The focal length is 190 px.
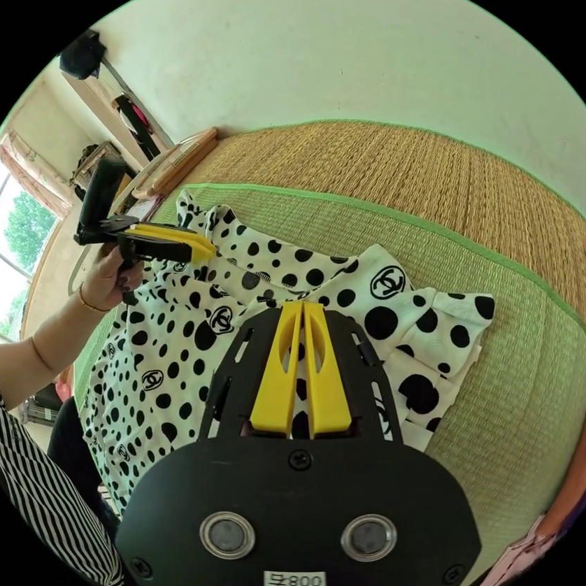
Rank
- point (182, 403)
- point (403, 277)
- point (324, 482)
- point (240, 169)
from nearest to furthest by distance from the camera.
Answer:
point (324, 482)
point (403, 277)
point (182, 403)
point (240, 169)

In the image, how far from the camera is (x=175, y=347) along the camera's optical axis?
0.298 meters

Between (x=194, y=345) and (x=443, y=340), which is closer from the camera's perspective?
(x=443, y=340)

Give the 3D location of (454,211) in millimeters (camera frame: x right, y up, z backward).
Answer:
(249, 132, -227)

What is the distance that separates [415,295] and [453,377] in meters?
0.100

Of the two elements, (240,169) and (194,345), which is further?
(240,169)

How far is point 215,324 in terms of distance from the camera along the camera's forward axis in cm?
27.7

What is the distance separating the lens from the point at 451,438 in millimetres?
124

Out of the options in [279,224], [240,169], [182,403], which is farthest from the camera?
[240,169]

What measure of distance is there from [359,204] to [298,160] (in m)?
0.231

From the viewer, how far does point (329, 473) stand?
38mm

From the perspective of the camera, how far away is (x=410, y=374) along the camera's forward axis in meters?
0.163

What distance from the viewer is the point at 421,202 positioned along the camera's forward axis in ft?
0.832

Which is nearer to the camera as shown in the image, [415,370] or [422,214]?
[415,370]

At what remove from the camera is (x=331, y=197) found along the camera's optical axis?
316 millimetres

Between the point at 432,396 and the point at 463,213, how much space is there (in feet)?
0.891

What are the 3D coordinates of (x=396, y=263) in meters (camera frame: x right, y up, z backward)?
(0.117, 0.035, -0.204)

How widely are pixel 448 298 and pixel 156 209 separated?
0.924m

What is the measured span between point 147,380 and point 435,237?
19.89 inches

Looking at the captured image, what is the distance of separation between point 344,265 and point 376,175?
21.1 cm

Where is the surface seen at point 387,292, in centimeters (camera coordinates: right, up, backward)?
(10.2, 0.1, -19.6)

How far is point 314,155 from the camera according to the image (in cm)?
39.8

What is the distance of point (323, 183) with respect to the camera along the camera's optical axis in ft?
1.124
